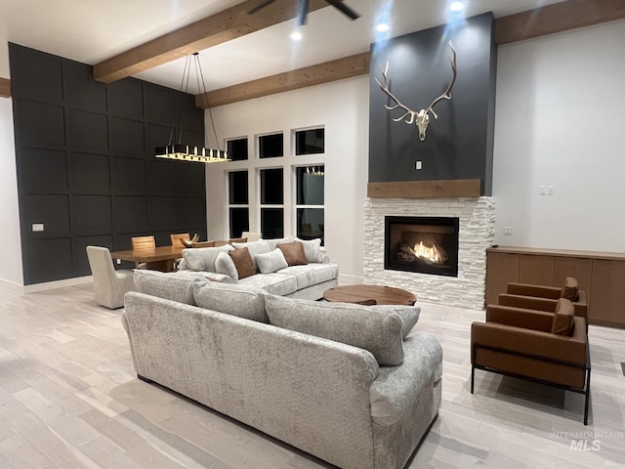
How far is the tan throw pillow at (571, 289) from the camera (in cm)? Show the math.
Opposite edges: (570, 277), (570, 300)
Real span ≈ 21.4 cm
Apparent span = 300 − 277 = 23 px
Focal length ≈ 360 px
Distance = focal length × real span ÷ apparent span = 360 × 21.4 ÷ 23 = 335.0 cm
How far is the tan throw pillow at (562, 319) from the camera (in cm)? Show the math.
Opposite edges: (567, 299), (561, 336)
Real span ≈ 25.2 cm
Apparent span = √((567 − 561)² + (336 − 299)²) = 37 px
Distance = focal length × real span ÷ apparent span = 360 × 25.2 ÷ 37 = 245.2 cm
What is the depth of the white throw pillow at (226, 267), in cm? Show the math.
Opposite edges: (221, 251), (235, 280)
Real span ≈ 39.8 cm
Apparent span = √((235 − 221)² + (280 − 251)²) = 32 px
Distance = focal length × real span ÷ apparent span = 360 × 39.8 ÷ 32 = 447.7 cm
